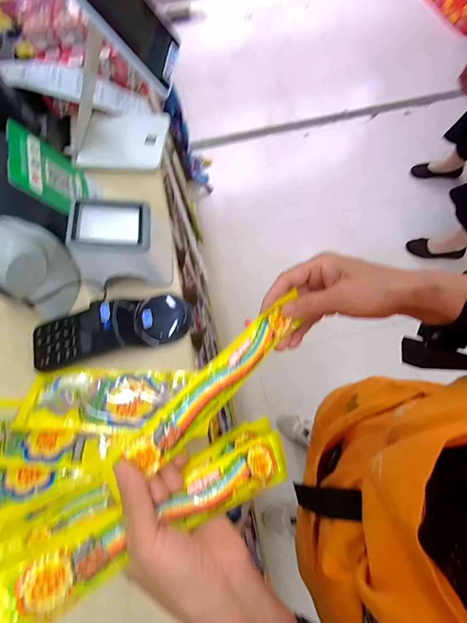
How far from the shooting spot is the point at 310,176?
177.5 centimetres

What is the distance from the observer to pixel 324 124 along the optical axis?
5.724 ft

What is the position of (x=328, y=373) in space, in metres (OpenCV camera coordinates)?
(0.420, 0.274, 1.450)

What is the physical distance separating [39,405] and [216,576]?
314 millimetres

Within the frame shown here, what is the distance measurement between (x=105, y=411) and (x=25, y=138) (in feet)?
1.282

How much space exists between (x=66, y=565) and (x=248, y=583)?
119mm

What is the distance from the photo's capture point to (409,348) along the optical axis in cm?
34.6

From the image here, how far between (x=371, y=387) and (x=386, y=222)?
57.58 inches

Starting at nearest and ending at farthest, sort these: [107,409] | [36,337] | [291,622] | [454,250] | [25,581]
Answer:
[25,581]
[291,622]
[107,409]
[36,337]
[454,250]

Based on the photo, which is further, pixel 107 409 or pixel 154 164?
pixel 154 164

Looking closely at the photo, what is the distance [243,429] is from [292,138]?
1785 millimetres

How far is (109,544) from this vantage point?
8.80 inches

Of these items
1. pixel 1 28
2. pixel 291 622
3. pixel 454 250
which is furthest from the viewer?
pixel 454 250

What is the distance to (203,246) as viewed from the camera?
143.6 centimetres

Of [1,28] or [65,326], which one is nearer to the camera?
[65,326]

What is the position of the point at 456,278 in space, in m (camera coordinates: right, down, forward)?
(0.206, -0.030, 0.304)

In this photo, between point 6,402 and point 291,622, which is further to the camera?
point 6,402

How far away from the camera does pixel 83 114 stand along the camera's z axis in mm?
595

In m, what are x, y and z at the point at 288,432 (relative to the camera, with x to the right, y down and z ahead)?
(0.198, 0.441, 1.193)

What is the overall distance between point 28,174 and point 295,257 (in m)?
1.515

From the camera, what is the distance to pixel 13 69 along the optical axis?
1.860ft

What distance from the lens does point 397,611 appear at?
0.668 feet

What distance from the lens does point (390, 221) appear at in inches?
67.42
